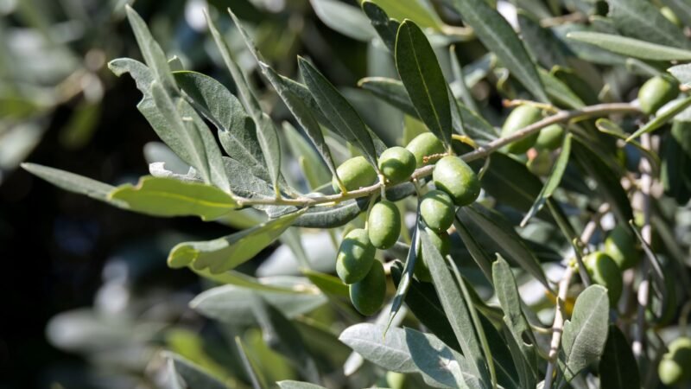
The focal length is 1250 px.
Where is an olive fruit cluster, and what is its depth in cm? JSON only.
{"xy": [389, 214], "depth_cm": 40.0}
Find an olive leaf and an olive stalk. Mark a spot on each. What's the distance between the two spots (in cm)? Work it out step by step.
Olive leaf: pixel (252, 109), depth ≈ 39.2 cm
Olive stalk: pixel (465, 158), depth ≈ 45.2 cm
Offset across the image ≈ 7.4 cm
Depth offset = 45.2 - 39.2 = 6.0 cm
Distance = sqrt(offset across the image^2 + depth offset^2) = sqrt(7.4^2 + 6.0^2) = 9.5 cm
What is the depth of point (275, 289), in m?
0.590
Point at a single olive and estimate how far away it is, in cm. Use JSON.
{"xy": [370, 290], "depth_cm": 41.4}
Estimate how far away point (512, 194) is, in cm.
49.6
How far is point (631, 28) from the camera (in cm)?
50.7
